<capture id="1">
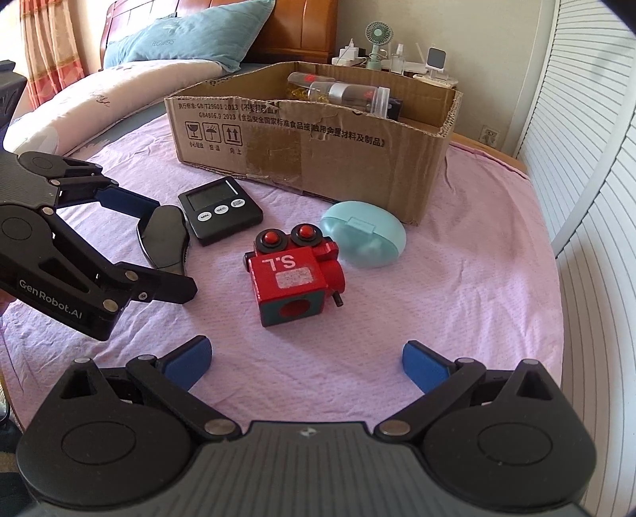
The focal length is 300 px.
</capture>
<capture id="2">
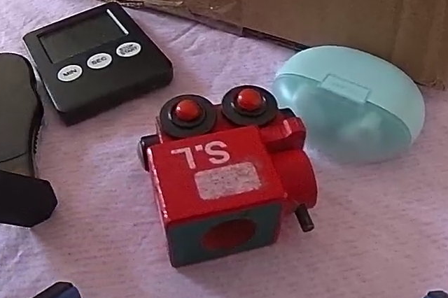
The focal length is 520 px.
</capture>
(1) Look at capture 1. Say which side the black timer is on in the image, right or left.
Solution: Left
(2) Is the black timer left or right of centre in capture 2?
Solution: Left
